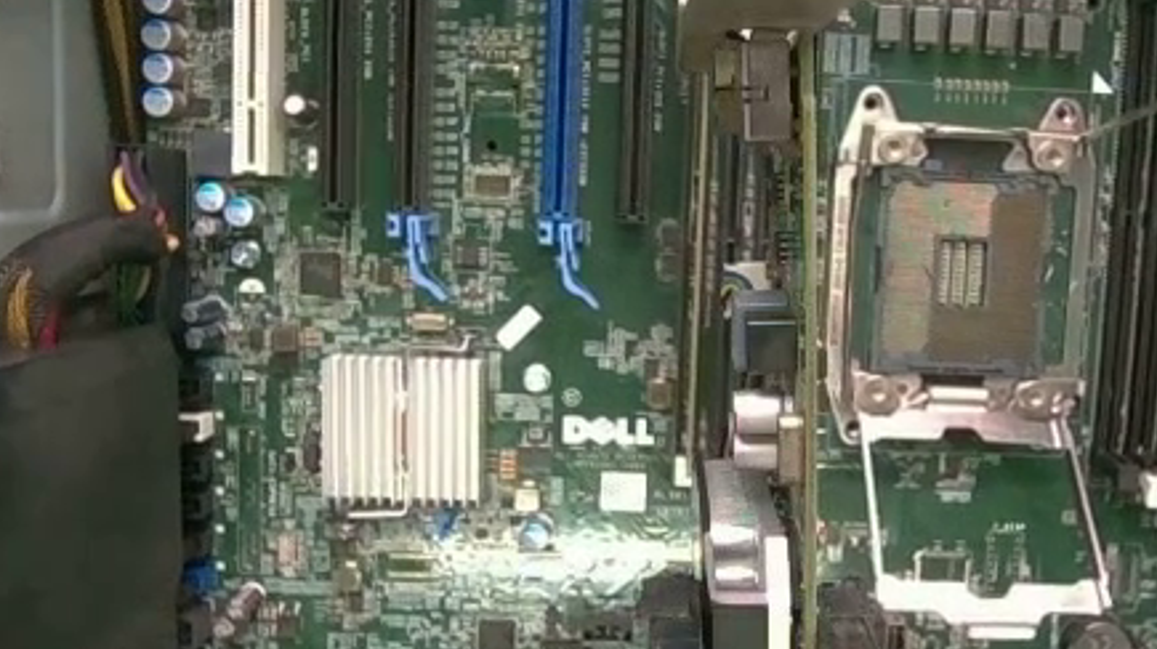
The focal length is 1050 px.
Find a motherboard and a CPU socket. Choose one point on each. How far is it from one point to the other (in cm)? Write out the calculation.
Motherboard: pixel (525, 269), depth ≈ 29.8 cm
CPU socket: pixel (961, 230), depth ≈ 30.3 cm
Offset in the image plane ≈ 12.6 cm
Depth offset = 30.3 − 29.8 = 0.5 cm
Distance = √(offset in the image plane² + depth offset²) = √(12.6² + 0.5²) = 12.6 cm
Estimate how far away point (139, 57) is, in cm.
28.2
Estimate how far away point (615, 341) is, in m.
0.30
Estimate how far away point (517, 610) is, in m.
0.31
